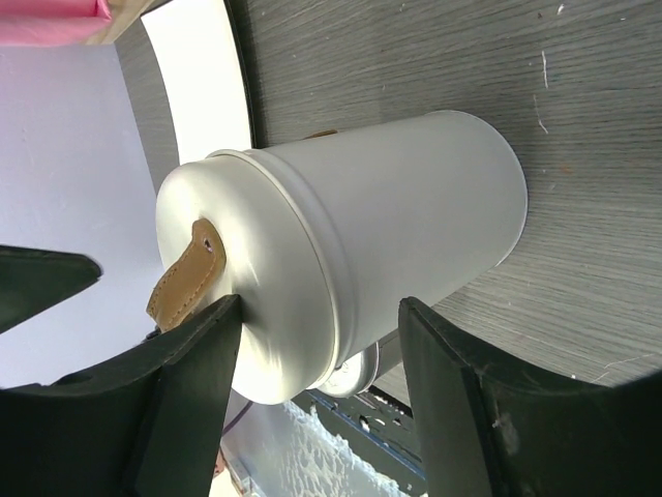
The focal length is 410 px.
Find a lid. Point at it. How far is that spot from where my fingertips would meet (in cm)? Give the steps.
Where the fingertips would meet: at (319, 302), depth: about 14.9 cm
Lid: at (288, 349), depth: about 14.1 cm
Ahead = object depth - fingertip depth = 14.1 - 14.9 = -0.8 cm
Right of the fingertips: about -1.1 cm
Down from the fingertips: about 1.5 cm
Total distance = sqrt(ahead^2 + right^2 + down^2) = sqrt((-0.8)^2 + (-1.1)^2 + 1.5^2) = 2.0 cm
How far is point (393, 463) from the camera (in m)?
0.409
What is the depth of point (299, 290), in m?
0.138
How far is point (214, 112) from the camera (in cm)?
44.6
